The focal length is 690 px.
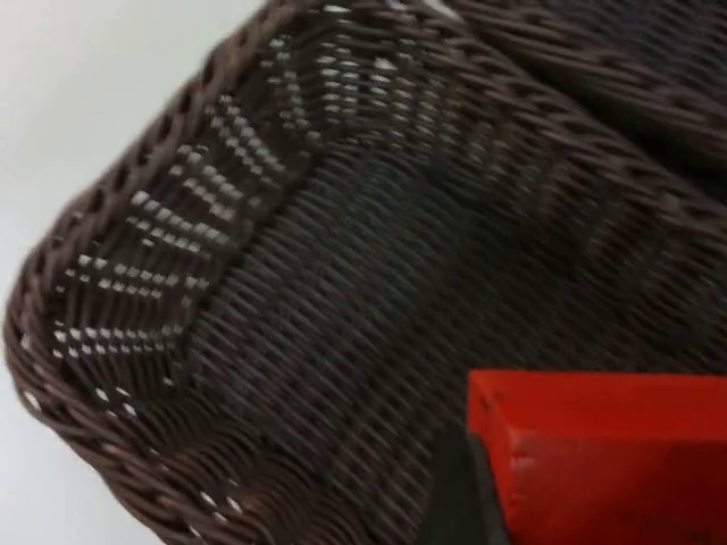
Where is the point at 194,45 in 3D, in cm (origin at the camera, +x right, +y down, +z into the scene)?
(-7.7, -11.3, 32.0)

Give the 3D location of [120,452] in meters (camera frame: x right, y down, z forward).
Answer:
(-0.073, 0.049, 0.212)

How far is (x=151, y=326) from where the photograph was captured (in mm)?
263

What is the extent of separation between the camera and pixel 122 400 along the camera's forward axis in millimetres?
235

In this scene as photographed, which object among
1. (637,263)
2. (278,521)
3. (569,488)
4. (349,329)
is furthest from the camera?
(349,329)

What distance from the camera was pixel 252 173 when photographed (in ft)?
0.887

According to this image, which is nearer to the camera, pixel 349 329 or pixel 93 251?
pixel 93 251

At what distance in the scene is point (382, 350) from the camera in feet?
0.876

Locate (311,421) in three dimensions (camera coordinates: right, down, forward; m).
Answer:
(-0.019, 0.050, 0.263)

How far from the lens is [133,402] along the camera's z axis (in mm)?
238

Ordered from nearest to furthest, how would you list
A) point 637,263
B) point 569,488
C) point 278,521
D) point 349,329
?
point 569,488
point 278,521
point 637,263
point 349,329

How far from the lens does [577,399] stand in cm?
10.8

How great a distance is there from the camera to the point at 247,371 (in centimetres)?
26.6

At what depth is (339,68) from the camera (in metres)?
0.270

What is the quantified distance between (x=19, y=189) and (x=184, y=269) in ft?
0.319

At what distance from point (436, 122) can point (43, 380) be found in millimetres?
168

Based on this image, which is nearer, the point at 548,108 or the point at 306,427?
the point at 548,108

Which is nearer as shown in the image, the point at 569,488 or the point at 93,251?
the point at 569,488

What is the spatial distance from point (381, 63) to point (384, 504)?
0.166 m

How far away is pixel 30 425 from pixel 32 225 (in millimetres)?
86

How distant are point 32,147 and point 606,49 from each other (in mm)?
241

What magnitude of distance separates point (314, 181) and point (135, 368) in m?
0.102

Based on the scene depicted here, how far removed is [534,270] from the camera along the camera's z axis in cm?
27.2
